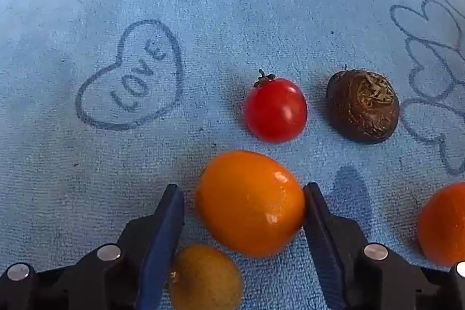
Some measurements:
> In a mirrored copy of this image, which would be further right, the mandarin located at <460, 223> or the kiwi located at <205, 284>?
The kiwi
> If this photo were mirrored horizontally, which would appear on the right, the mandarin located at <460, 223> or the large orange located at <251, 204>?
The large orange
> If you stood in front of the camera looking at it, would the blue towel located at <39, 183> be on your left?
No
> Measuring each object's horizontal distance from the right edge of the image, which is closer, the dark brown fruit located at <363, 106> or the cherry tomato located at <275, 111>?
The dark brown fruit
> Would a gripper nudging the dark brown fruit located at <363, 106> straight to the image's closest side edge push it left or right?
Right
